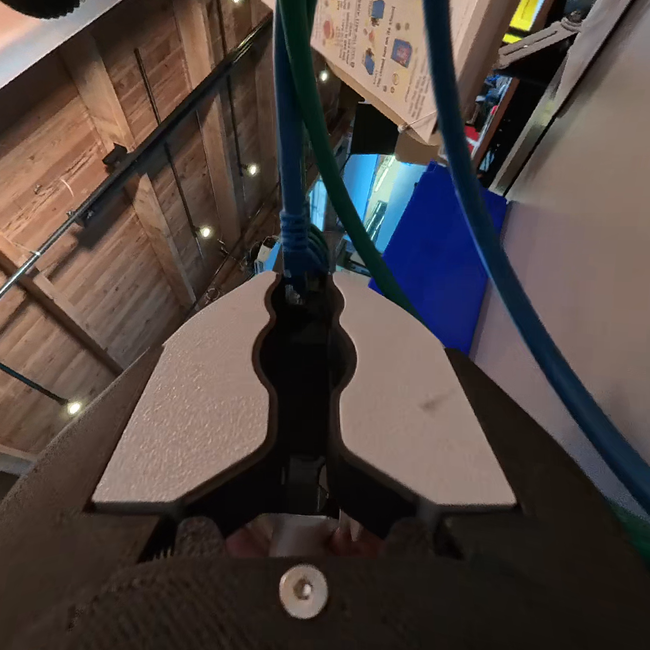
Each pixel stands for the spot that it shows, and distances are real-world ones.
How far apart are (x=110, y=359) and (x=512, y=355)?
4.764 meters

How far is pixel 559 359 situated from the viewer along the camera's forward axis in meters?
0.106

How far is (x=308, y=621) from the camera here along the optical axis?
0.164 ft

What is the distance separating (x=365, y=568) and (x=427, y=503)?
0.016m

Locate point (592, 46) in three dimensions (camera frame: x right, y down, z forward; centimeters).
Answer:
(24.0, -25.2, 37.3)

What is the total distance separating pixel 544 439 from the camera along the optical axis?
77 mm

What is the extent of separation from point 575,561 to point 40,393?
4714mm

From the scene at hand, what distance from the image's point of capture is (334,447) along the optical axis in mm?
75

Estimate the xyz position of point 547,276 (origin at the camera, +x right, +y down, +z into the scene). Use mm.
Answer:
(133, -30, 256)

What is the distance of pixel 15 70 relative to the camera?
4.665 feet

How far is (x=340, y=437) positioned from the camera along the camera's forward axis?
7.5 cm

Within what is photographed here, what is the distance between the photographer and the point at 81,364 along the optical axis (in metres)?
4.252

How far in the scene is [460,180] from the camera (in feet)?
0.352

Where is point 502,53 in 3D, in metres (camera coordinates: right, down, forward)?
(0.171, -0.264, 0.397)

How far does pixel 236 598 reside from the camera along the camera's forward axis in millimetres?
51
